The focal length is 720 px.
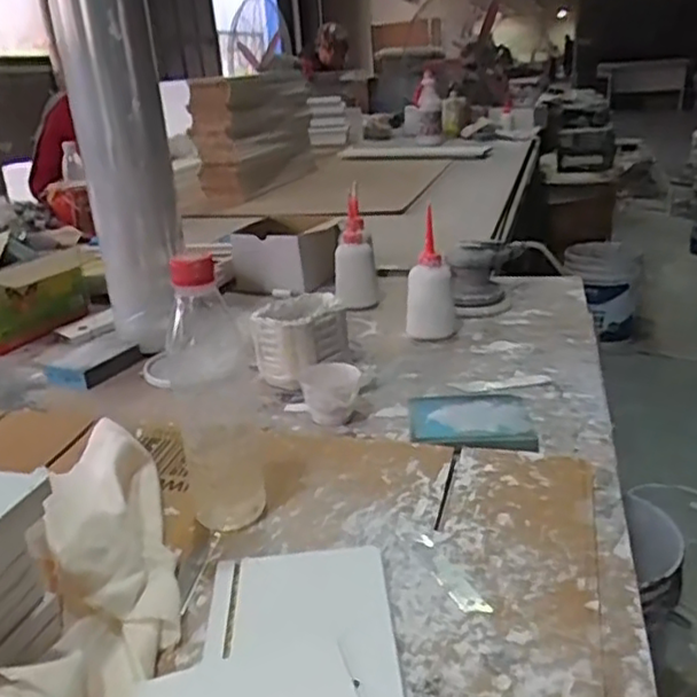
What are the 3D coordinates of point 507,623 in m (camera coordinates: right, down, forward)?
(0.103, 0.179, 0.468)

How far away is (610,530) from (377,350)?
431 mm

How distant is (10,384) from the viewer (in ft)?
2.989

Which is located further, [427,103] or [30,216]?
[427,103]

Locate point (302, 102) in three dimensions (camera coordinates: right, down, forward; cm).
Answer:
(-13.8, -72.9, 213.3)

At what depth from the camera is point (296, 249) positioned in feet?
3.684

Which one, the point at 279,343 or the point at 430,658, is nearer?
the point at 430,658

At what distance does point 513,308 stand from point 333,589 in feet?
2.094

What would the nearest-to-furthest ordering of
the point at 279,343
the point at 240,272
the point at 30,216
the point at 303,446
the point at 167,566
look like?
the point at 167,566 → the point at 303,446 → the point at 279,343 → the point at 240,272 → the point at 30,216

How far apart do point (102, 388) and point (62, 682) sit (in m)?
0.515

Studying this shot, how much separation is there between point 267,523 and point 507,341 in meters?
0.462

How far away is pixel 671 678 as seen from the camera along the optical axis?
4.483ft

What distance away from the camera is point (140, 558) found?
0.514 meters

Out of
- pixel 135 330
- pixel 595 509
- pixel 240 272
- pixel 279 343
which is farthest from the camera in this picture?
pixel 240 272

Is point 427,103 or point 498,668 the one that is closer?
point 498,668

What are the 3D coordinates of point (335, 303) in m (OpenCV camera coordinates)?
(-0.016, -0.054, 0.851)

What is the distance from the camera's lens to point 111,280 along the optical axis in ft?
3.049

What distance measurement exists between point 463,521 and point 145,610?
0.248 m

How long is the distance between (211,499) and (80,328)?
1.779 ft

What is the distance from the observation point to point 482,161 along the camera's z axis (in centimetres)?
243.4

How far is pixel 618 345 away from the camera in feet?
9.042

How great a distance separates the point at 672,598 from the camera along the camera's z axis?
112.4 centimetres

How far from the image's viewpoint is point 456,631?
466 millimetres
